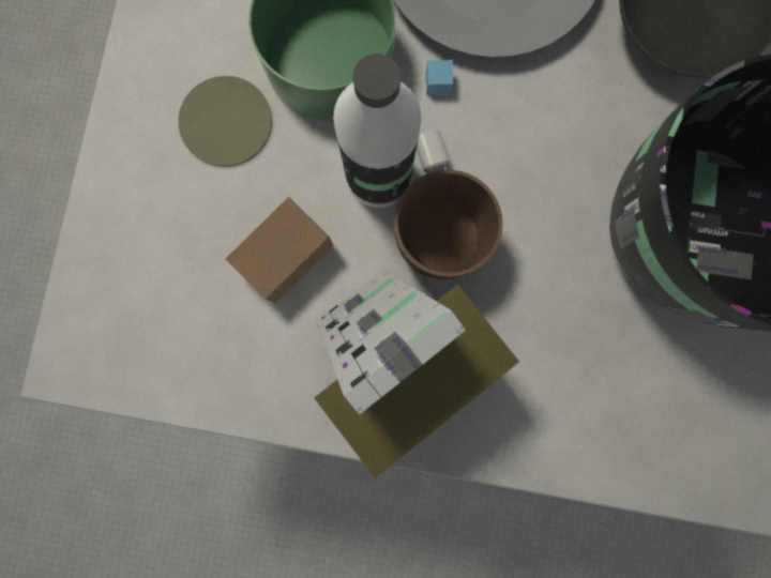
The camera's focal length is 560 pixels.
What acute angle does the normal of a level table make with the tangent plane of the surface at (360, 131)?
25°
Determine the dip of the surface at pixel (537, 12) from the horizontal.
19°
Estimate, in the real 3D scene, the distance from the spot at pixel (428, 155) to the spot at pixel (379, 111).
0.173 m
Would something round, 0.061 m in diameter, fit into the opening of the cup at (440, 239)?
yes
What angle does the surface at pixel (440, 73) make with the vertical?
90°
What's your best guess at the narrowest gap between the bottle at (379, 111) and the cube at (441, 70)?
0.064 m
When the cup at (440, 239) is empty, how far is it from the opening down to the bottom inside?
0.068 m
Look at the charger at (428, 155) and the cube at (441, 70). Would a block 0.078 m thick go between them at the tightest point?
no
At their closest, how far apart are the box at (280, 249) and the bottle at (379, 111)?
0.048 m
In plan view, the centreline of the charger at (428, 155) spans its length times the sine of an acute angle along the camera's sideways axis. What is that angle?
22°
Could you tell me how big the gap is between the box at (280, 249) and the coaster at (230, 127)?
0.068 m
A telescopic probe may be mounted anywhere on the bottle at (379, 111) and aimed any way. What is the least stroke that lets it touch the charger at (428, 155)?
0.010 m
